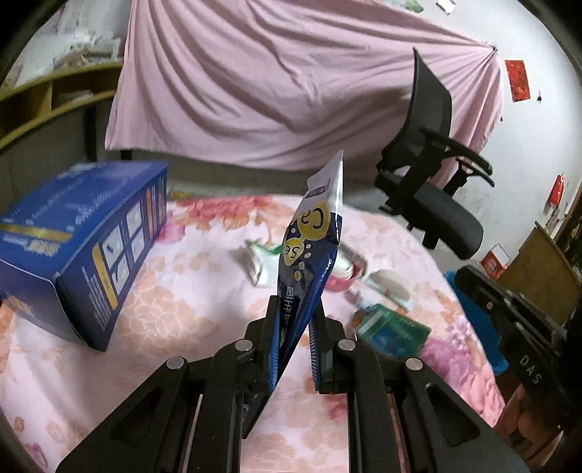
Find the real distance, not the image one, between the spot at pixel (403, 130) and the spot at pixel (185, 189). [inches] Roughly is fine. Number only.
42
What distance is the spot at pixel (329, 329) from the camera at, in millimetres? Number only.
91
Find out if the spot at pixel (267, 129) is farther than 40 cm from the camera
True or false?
true
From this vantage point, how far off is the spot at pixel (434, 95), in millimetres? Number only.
605
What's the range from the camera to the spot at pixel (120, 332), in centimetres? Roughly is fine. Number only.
12
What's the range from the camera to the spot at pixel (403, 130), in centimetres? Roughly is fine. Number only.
57
